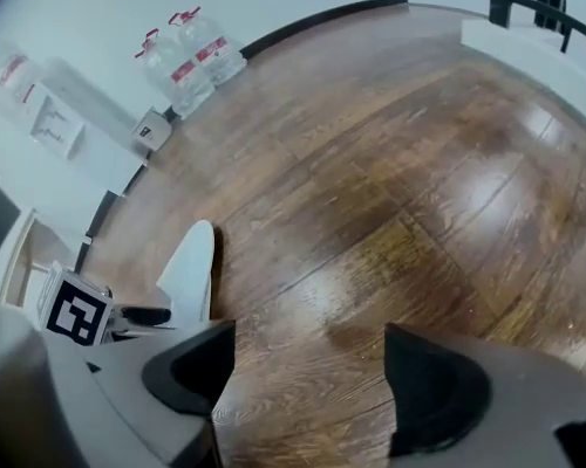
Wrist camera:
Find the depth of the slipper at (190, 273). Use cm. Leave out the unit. 29.0
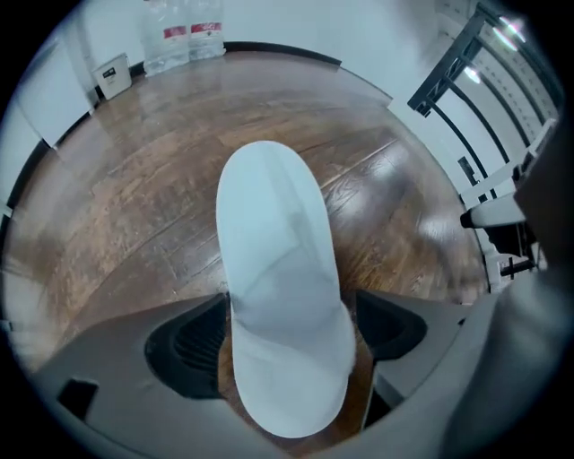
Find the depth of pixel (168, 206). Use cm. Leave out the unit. 11.6
